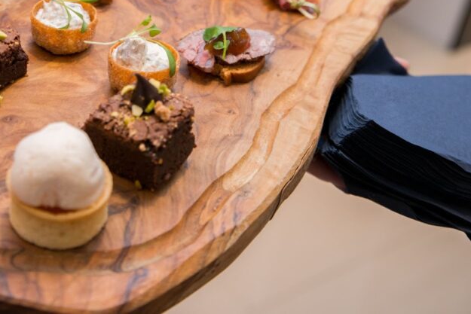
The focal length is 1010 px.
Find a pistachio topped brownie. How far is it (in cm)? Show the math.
Position in the image: (143, 132)
Opposite edges: (86, 122), (194, 142)
Size in the image = √((194 − 86)² + (142 − 122)²) = 110 px
Real size ≈ 4.6 cm
Depth = focal length × real size / size in the image = 1010 × 4.6 / 110 = 42.2 cm
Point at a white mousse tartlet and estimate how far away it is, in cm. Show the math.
Position in the image: (58, 187)
Opposite edges: (56, 123), (59, 248)
Size in the image = √((59 − 56)² + (248 − 123)²) = 125 px
Real size ≈ 4.8 cm
Depth = focal length × real size / size in the image = 1010 × 4.8 / 125 = 38.8 cm
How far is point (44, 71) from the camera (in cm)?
48.1
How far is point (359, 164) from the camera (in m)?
0.482
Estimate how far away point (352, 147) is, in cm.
48.2
